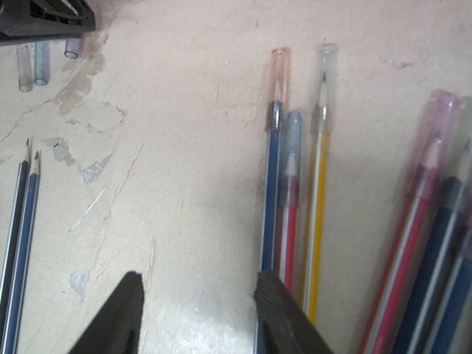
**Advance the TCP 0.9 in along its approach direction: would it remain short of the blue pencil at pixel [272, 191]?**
yes

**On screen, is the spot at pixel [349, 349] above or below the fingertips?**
In the shot, the spot at pixel [349, 349] is below the fingertips.

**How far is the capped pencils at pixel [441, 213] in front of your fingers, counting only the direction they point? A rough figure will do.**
About 0.03 m along the axis.

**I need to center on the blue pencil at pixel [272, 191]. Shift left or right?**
right

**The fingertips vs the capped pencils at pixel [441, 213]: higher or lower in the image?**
In the image, the fingertips appear lower than the capped pencils at pixel [441, 213].

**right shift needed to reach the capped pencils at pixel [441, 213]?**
yes

